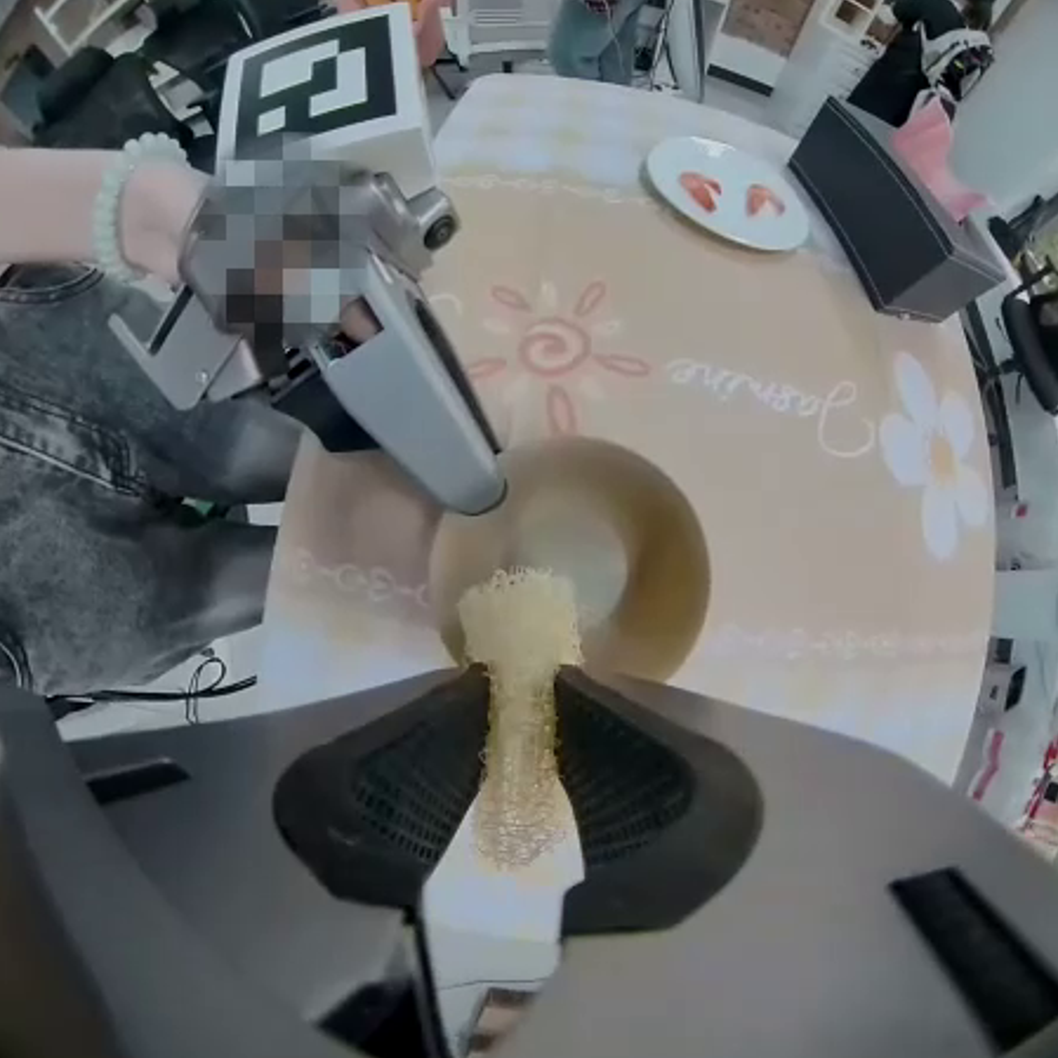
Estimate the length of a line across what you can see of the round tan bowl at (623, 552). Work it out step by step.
Actual size ≈ 12.4 cm
Opposite edges: (434, 540), (710, 568)
Apparent size = √((710 − 434)² + (568 − 540)²) = 277 px
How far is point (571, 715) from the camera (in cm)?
9.6
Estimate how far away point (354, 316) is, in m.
0.10
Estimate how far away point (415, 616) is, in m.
0.19
